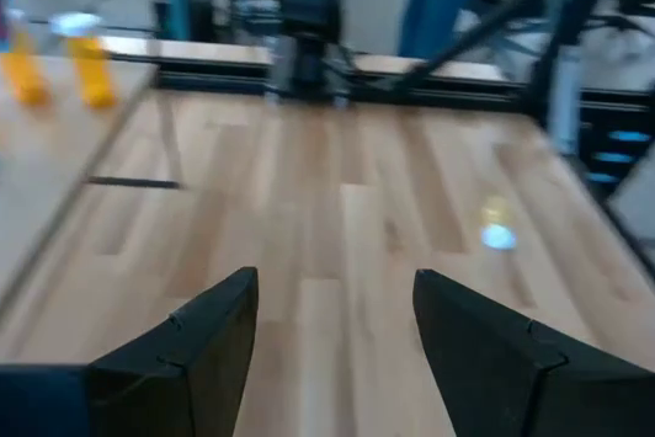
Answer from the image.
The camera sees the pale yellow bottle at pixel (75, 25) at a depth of 268mm.
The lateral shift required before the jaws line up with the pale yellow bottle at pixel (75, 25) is 168mm left.
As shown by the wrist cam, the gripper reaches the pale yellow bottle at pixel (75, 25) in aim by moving up.
